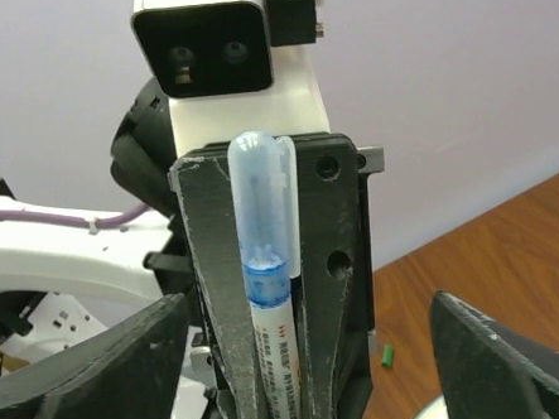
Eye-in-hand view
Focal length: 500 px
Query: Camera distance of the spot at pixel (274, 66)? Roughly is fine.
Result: 7 in
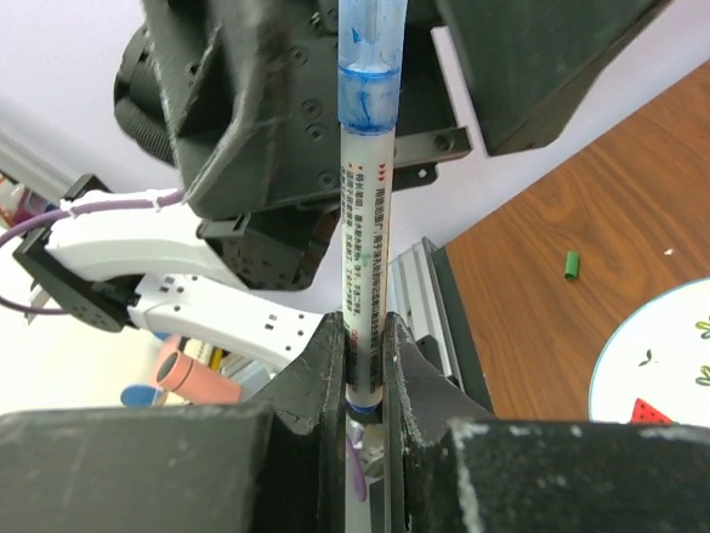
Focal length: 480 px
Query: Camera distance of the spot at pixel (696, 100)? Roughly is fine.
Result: 21 in
